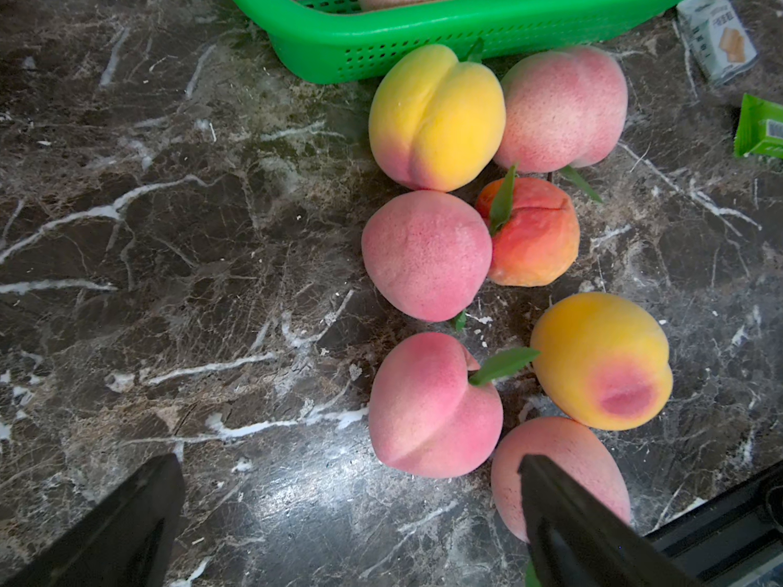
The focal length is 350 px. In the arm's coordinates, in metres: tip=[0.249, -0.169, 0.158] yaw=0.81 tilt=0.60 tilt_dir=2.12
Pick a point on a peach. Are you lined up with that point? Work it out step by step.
Peach: at (601, 366)
Where the gripper would land if lowered straight down: (310, 373)
Error right in the image ≈ 0.165 m
Error up in the image ≈ 0.011 m
Image right, in the arm's axes = (cos(yaw), sin(yaw)) = (cos(0.81), sin(0.81)) = (0.689, 0.724)
Image up, in the arm's axes = (-sin(yaw), cos(yaw)) = (-0.724, 0.689)
Move = error right × image right + error up × image up = 0.165 × (0.689, 0.724) + 0.011 × (-0.724, 0.689) = (0.106, 0.127) m
New position = tip + move = (0.249, -0.169) + (0.106, 0.127) = (0.355, -0.042) m
Length of the move = √(0.106² + 0.127²) = 0.165 m
Lined up (within 0.02 m)? 0.165 ≥ 0.02, so no
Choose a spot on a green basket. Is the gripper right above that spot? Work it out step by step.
Green basket: at (336, 43)
Where the gripper would land if lowered straight down: (310, 373)
Error right in the image ≈ 0.004 m
Error up in the image ≈ 0.157 m
Image right, in the arm's axes = (cos(yaw), sin(yaw)) = (cos(0.81), sin(0.81)) = (0.689, 0.724)
Image up, in the arm's axes = (-sin(yaw), cos(yaw)) = (-0.724, 0.689)
Move = error right × image right + error up × image up = 0.004 × (0.689, 0.724) + 0.157 × (-0.724, 0.689) = (-0.111, 0.111) m
New position = tip + move = (0.249, -0.169) + (-0.111, 0.111) = (0.138, -0.058) m
Length of the move = √((-0.111)² + 0.111²) = 0.157 m
Lined up (within 0.02 m)? 0.157 ≥ 0.02, so no
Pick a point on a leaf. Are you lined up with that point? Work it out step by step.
Leaf: at (570, 174)
Where the gripper would land if lowered straight down: (310, 373)
Error right in the image ≈ 0.166 m
Error up in the image ≈ 0.125 m
Image right, in the arm's axes = (cos(yaw), sin(yaw)) = (cos(0.81), sin(0.81)) = (0.689, 0.724)
Image up, in the arm's axes = (-sin(yaw), cos(yaw)) = (-0.724, 0.689)
Move = error right × image right + error up × image up = 0.166 × (0.689, 0.724) + 0.125 × (-0.724, 0.689) = (0.024, 0.206) m
New position = tip + move = (0.249, -0.169) + (0.024, 0.206) = (0.273, 0.037) m
Length of the move = √(0.024² + 0.206²) = 0.207 m
Lined up (within 0.02 m)? 0.207 ≥ 0.02, so no
